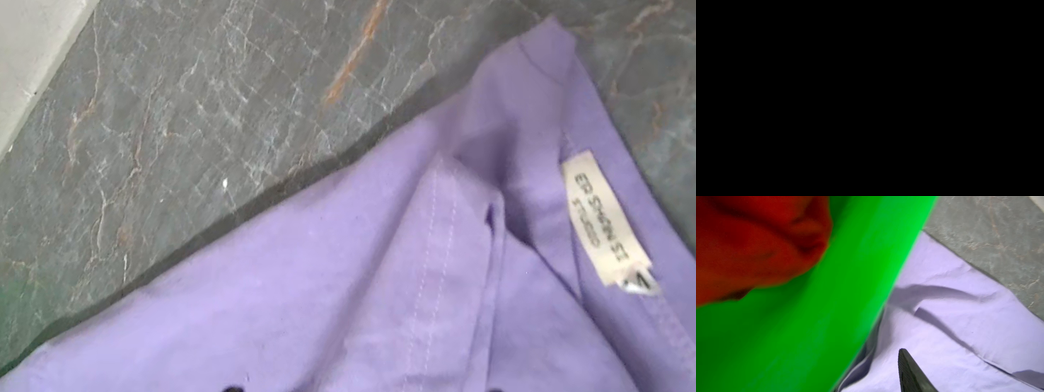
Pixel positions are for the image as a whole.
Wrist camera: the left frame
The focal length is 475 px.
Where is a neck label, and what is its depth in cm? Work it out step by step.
Position in the image: (607, 219)
Edges: (580, 242), (626, 219)
Span in pixels = sqrt((626 - 580)^2 + (242 - 219)^2) = 51 px
True span: about 1.7 cm
Distance from the camera = focal length * true span / span in pixels = 475 * 1.7 / 51 = 15.8 cm
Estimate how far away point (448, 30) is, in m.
0.19
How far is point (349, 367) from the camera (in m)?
0.19
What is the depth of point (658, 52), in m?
0.15
